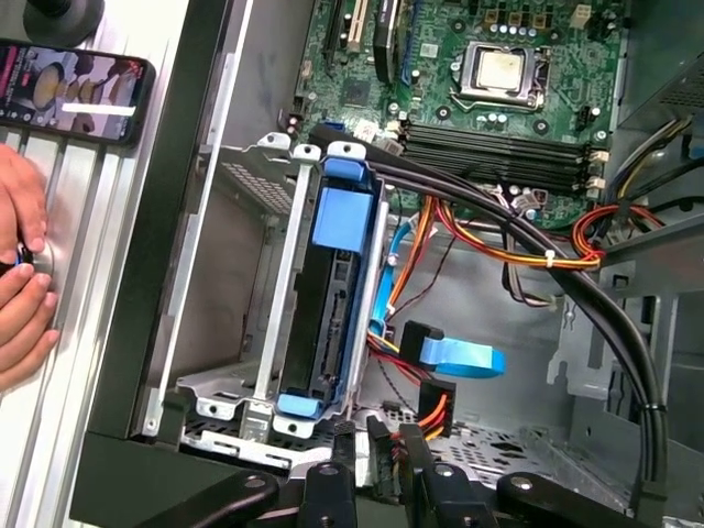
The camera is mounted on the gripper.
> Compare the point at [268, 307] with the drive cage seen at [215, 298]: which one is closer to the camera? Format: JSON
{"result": "drive cage seen at [215, 298]"}
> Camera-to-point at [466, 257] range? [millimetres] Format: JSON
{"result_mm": 343}
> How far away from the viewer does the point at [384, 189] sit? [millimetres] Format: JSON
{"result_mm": 211}
